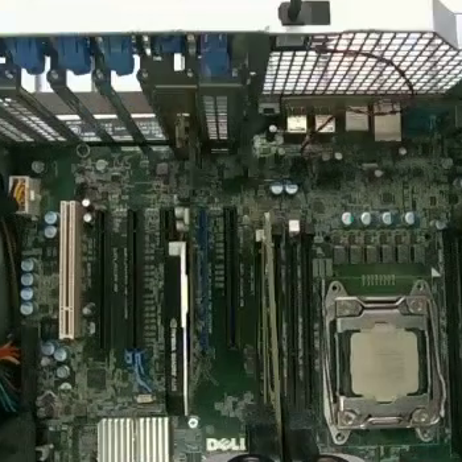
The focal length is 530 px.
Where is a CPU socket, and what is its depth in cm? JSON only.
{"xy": [382, 367], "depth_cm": 32.9}
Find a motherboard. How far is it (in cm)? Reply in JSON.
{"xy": [310, 287], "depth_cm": 33.6}
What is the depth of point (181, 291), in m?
0.268
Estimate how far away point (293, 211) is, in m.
0.344
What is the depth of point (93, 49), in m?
0.227
